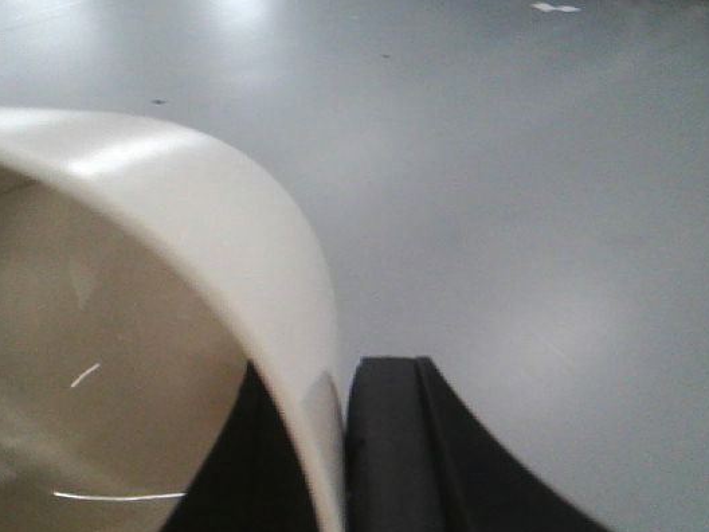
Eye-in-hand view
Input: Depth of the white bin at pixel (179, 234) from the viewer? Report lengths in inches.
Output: That's 3.7 inches.
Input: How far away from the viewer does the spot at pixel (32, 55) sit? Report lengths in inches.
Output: It's about 84.7 inches away.
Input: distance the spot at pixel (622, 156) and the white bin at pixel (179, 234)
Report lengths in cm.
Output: roughly 181.8 centimetres
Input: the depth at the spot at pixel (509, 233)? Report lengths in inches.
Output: Somewhere near 61.2 inches.
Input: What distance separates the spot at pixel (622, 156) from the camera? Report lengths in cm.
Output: It's about 174.1 centimetres away.
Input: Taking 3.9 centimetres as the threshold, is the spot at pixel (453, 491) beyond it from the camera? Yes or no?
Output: Yes.
